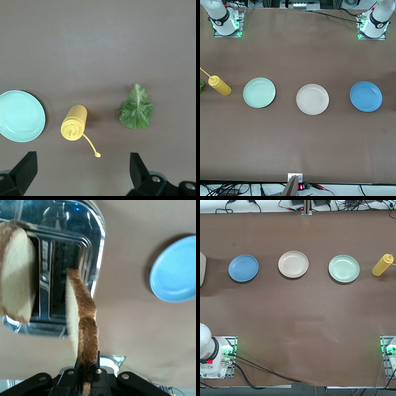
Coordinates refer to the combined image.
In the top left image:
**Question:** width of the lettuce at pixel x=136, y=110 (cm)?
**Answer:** 10.9

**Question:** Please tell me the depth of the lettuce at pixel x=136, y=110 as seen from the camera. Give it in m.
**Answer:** 0.560

